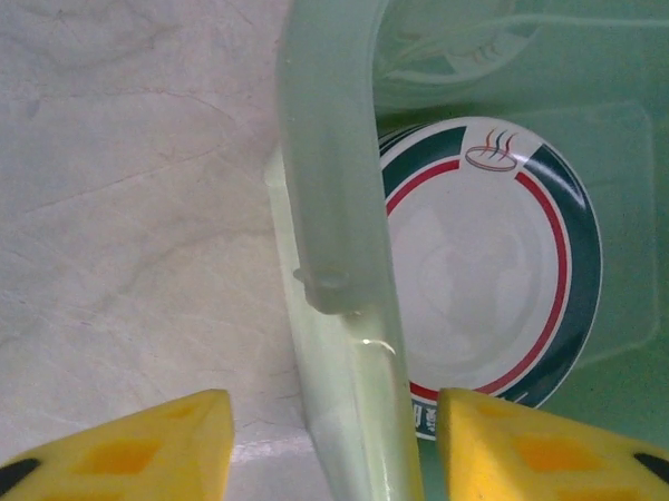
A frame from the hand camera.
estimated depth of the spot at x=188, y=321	25.0 cm
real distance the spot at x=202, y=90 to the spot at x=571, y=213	22.4 cm
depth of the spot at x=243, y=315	26.0 cm
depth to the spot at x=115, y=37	22.4 cm
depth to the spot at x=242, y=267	25.7 cm
